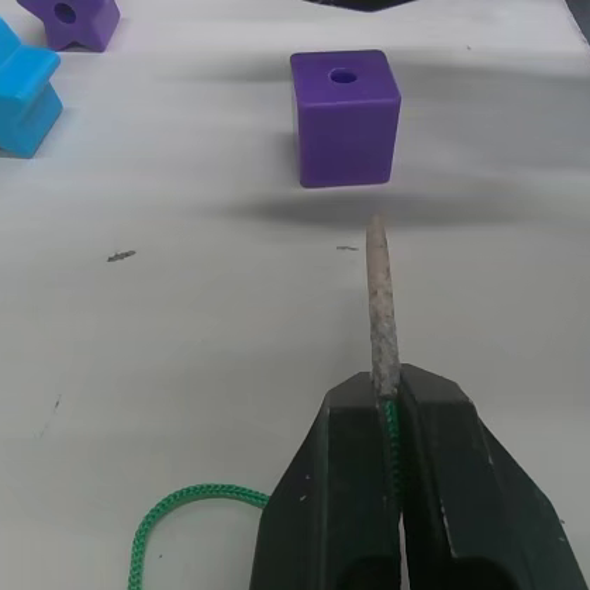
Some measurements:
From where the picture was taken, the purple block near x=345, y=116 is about 0.157 m away.
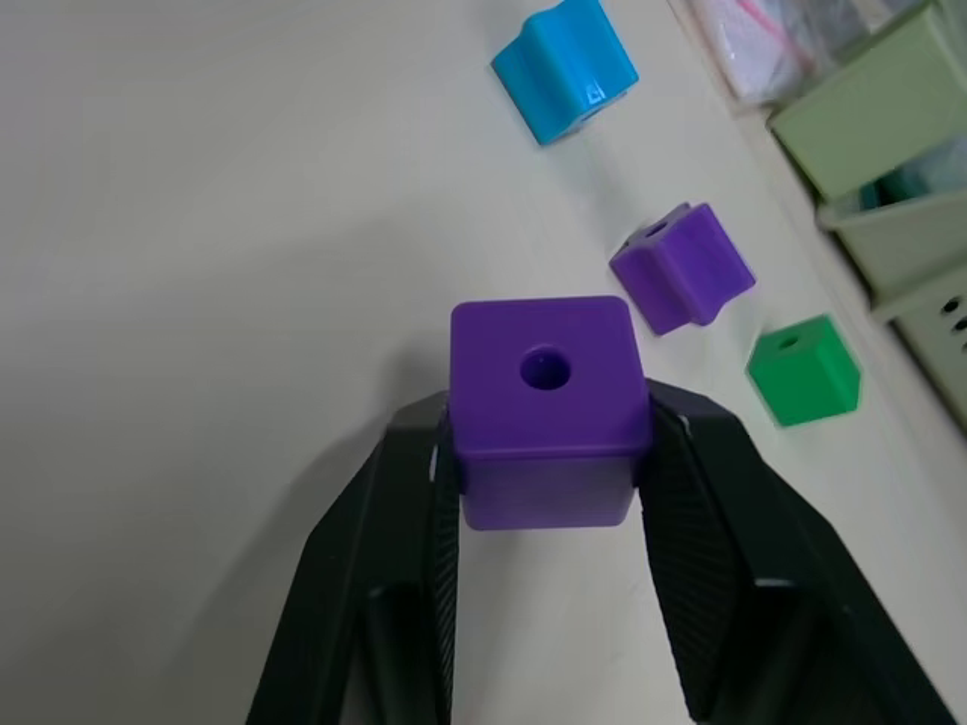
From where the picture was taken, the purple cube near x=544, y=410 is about 0.086 m away.
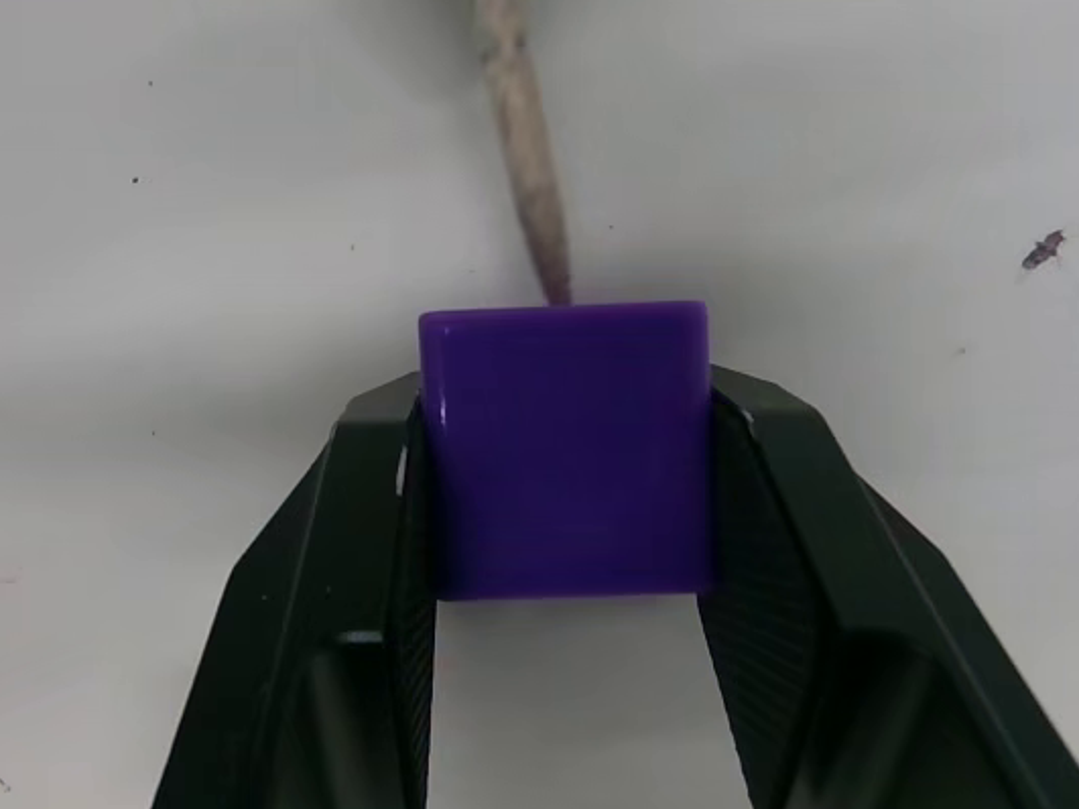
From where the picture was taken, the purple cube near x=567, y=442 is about 0.078 m away.
